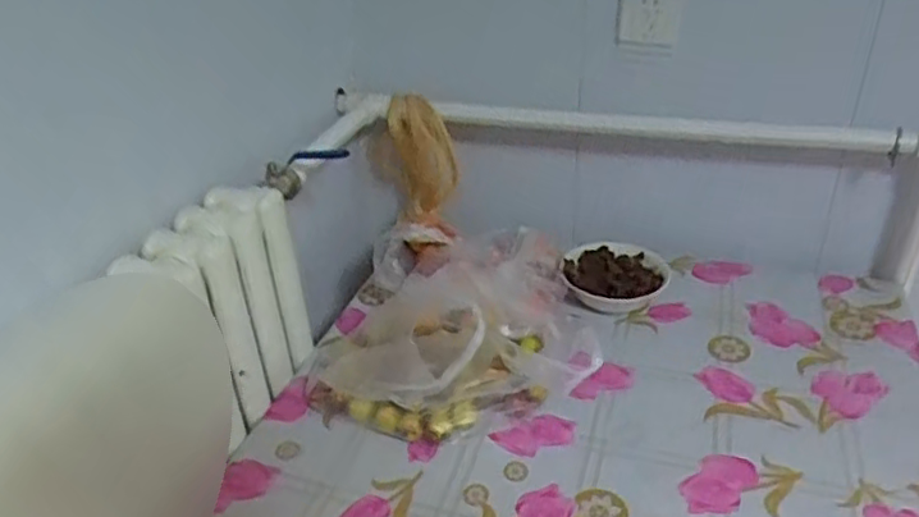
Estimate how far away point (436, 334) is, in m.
0.938
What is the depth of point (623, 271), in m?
1.087
